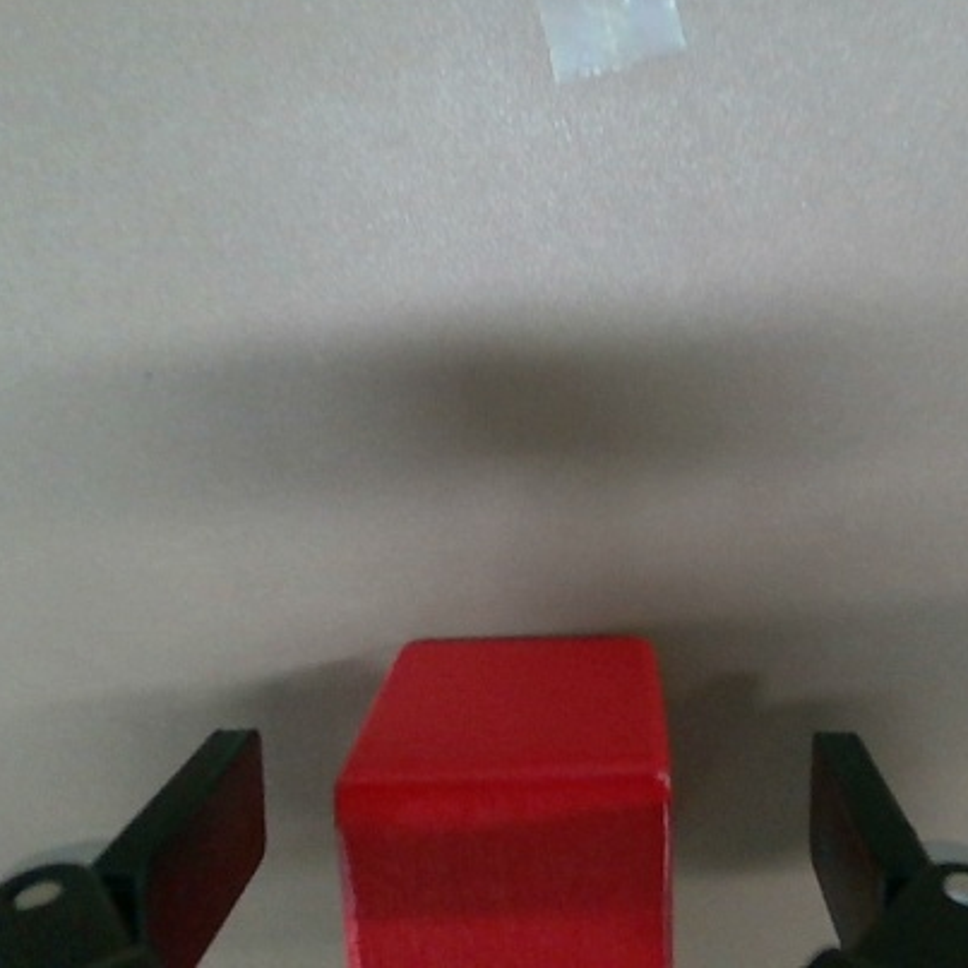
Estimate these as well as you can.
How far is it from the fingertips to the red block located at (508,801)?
approx 32 millimeters
